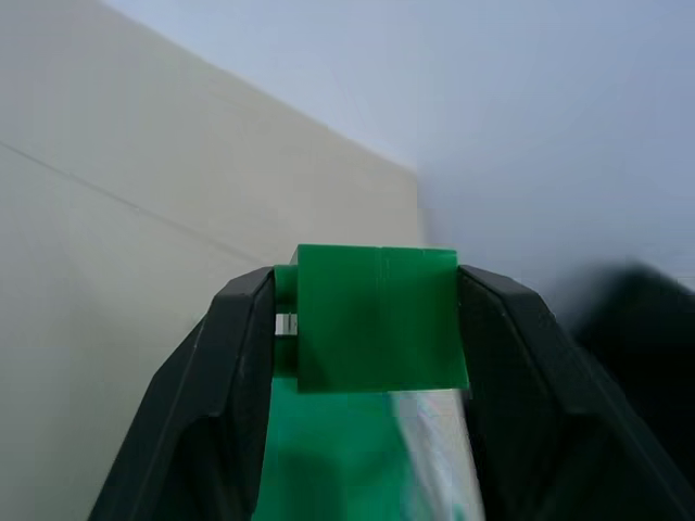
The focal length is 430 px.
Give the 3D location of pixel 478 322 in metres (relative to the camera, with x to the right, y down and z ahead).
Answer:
(0.028, 0.013, 0.086)

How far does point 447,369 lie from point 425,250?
0.091ft

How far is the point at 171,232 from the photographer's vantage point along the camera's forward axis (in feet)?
1.065

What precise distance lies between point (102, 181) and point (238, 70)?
29.0 centimetres

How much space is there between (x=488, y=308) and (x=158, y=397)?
0.058m

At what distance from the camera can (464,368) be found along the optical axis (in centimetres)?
9.7

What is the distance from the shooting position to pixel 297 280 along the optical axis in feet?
0.323

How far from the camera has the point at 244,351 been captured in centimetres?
6.6

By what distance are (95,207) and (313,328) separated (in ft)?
0.897

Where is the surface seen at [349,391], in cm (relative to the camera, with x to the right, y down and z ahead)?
(0.2, 2.8, 9.3)

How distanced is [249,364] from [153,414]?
1.5 cm

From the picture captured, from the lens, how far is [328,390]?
92 millimetres

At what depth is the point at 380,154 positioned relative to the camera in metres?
0.635

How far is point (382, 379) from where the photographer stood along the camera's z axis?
9.4 centimetres

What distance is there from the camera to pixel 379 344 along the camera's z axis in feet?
0.310

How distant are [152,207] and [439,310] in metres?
0.292

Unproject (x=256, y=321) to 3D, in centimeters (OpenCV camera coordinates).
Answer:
(-1.5, 1.1, 7.6)

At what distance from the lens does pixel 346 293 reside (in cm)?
9.6
